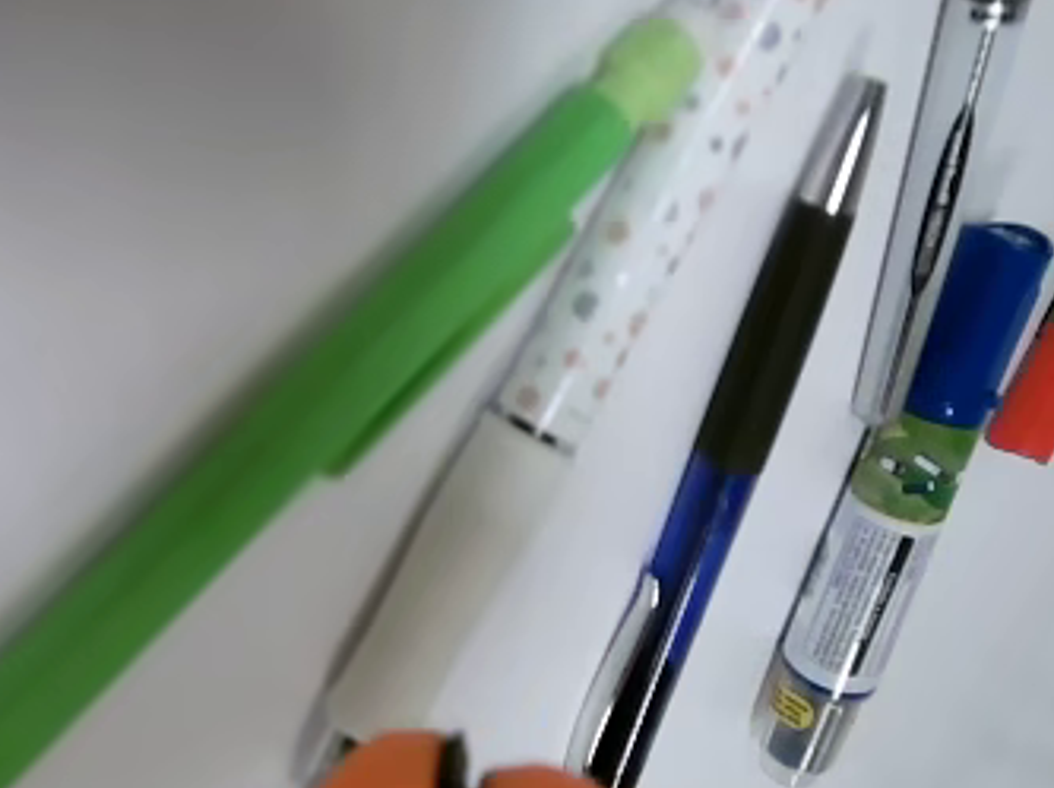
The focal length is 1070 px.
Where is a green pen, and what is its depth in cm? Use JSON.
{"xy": [362, 371], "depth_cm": 9.3}
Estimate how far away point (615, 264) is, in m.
0.112
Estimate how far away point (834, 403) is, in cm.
19.7
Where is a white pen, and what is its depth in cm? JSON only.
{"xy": [489, 507], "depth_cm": 11.6}
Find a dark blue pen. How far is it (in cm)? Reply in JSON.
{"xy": [777, 330], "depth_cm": 15.0}
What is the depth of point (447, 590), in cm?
11.8
